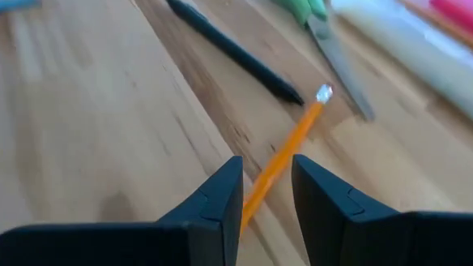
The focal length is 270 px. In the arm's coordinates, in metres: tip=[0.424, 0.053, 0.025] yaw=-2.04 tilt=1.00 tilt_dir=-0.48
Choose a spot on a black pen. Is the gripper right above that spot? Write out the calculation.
Black pen: at (279, 87)
Spot straight below the gripper: (261, 191)
Error right in the image ≈ 0.014 m
Error up in the image ≈ 0.070 m
Image right, in the arm's axes = (cos(yaw), sin(yaw)) = (cos(-2.04), sin(-2.04)) = (-0.452, -0.892)
Image up, in the arm's axes = (-sin(yaw), cos(yaw)) = (0.892, -0.452)
Move = error right · image right + error up · image up = 0.014 · (-0.452, -0.892) + 0.070 · (0.892, -0.452) = (0.056, -0.044) m
Target = tip + move = (0.424, 0.053) + (0.056, -0.044) = (0.480, 0.009) m
Distance to move = √(0.056² + (-0.044)²) = 0.071 m
Lined up (within 0.02 m)? 0.071 ≥ 0.02, so no
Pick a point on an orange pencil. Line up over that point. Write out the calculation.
Orange pencil: at (270, 175)
Spot straight below the gripper: (261, 191)
Error right in the image ≈ 0.004 m
Error up in the image ≈ 0.009 m
Image right, in the arm's axes = (cos(yaw), sin(yaw)) = (cos(-2.04), sin(-2.04)) = (-0.452, -0.892)
Image up, in the arm's axes = (-sin(yaw), cos(yaw)) = (0.892, -0.452)
Move = error right · image right + error up · image up = 0.004 · (-0.452, -0.892) + 0.009 · (0.892, -0.452) = (0.006, -0.008) m
Target = tip + move = (0.424, 0.053) + (0.006, -0.008) = (0.430, 0.045) m
Distance to move = √(0.006² + (-0.008)²) = 0.010 m
Lined up to begin with (within 0.02 m)? 0.010 < 0.02, so yes
